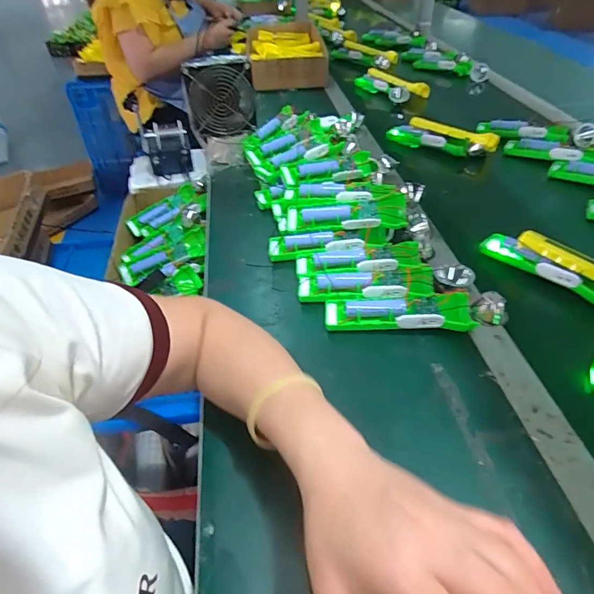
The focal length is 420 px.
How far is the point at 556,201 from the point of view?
2.575ft

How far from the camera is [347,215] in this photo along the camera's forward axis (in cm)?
58.4

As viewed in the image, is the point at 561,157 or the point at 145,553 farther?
the point at 561,157

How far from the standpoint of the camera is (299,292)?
20.29 inches

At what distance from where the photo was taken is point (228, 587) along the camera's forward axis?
0.307 meters

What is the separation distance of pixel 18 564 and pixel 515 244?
23.62 inches

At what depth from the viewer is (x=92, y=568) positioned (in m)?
0.202

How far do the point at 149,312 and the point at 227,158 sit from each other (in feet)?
1.949

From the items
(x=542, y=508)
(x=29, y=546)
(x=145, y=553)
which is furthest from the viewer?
(x=542, y=508)

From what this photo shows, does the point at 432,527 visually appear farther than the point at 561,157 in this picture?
No

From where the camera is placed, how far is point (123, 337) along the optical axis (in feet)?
0.933

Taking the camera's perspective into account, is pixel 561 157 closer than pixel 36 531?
No

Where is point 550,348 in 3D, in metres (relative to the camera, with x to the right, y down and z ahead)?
(0.339, 0.069, 0.564)

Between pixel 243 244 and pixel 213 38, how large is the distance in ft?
4.162

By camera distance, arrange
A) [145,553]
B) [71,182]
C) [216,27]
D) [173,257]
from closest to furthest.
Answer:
1. [145,553]
2. [173,257]
3. [216,27]
4. [71,182]

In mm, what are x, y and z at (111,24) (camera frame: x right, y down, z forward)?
(-594, -869, 1343)

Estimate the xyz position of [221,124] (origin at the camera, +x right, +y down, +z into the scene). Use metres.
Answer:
(-0.145, -0.333, 0.813)

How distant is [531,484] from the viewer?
0.357 m

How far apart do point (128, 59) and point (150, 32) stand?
0.119 meters

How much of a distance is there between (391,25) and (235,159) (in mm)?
1643

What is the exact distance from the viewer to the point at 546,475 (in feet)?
1.190

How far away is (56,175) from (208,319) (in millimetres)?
2168

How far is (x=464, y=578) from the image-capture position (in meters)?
0.191
